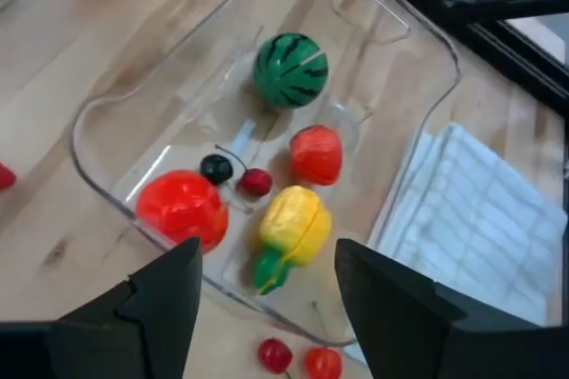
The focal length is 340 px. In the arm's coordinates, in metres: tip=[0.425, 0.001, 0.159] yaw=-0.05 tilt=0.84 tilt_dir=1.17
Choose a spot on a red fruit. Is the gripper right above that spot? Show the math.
Red fruit: at (316, 155)
Where the gripper would land: (178, 302)
Offset right in the image ~ 0.091 m
Offset up in the image ~ 0.108 m
Image right, in the arm's axes = (cos(yaw), sin(yaw)) = (cos(-0.05), sin(-0.05)) = (0.999, -0.050)
Image up, in the arm's axes = (-sin(yaw), cos(yaw)) = (0.050, 0.999)
Move = offset right * image right + offset up * image up = 0.091 * (0.999, -0.050) + 0.108 * (0.050, 0.999) = (0.096, 0.103) m
Target = tip + move = (0.425, 0.001) + (0.096, 0.103) = (0.521, 0.104) m
Length of the move = sqrt(0.096**2 + 0.103**2) = 0.141 m
Lined up (within 0.02 m)? 0.141 >= 0.02, so no
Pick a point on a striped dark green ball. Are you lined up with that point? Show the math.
Striped dark green ball: at (291, 70)
Where the gripper would land: (178, 302)
Offset right in the image ~ 0.067 m
Offset up in the image ~ 0.176 m
Image right, in the arm's axes = (cos(yaw), sin(yaw)) = (cos(-0.05), sin(-0.05)) = (0.999, -0.050)
Image up, in the arm's axes = (-sin(yaw), cos(yaw)) = (0.050, 0.999)
Move = offset right * image right + offset up * image up = 0.067 * (0.999, -0.050) + 0.176 * (0.050, 0.999) = (0.076, 0.172) m
Target = tip + move = (0.425, 0.001) + (0.076, 0.172) = (0.501, 0.173) m
Length of the move = sqrt(0.076**2 + 0.172**2) = 0.188 m
Lined up (within 0.02 m)? 0.188 >= 0.02, so no
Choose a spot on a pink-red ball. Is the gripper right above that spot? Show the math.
Pink-red ball: at (180, 206)
Where the gripper would land: (178, 302)
Offset right in the image ~ -0.014 m
Offset up in the image ~ 0.046 m
Image right, in the arm's axes = (cos(yaw), sin(yaw)) = (cos(-0.05), sin(-0.05)) = (0.999, -0.050)
Image up, in the arm's axes = (-sin(yaw), cos(yaw)) = (0.050, 0.999)
Move = offset right * image right + offset up * image up = -0.014 * (0.999, -0.050) + 0.046 * (0.050, 0.999) = (-0.012, 0.047) m
Target = tip + move = (0.425, 0.001) + (-0.012, 0.047) = (0.413, 0.048) m
Length of the move = sqrt((-0.012)**2 + 0.047**2) = 0.049 m
Lined up (within 0.02 m)? 0.049 >= 0.02, so no
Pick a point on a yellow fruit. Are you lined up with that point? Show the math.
Yellow fruit: at (292, 223)
Where the gripper would land: (178, 302)
Offset right in the image ~ 0.066 m
Offset up in the image ~ 0.049 m
Image right, in the arm's axes = (cos(yaw), sin(yaw)) = (cos(-0.05), sin(-0.05)) = (0.999, -0.050)
Image up, in the arm's axes = (-sin(yaw), cos(yaw)) = (0.050, 0.999)
Move = offset right * image right + offset up * image up = 0.066 * (0.999, -0.050) + 0.049 * (0.050, 0.999) = (0.068, 0.046) m
Target = tip + move = (0.425, 0.001) + (0.068, 0.046) = (0.493, 0.047) m
Length of the move = sqrt(0.068**2 + 0.046**2) = 0.082 m
Lined up (within 0.02 m)? 0.082 >= 0.02, so no
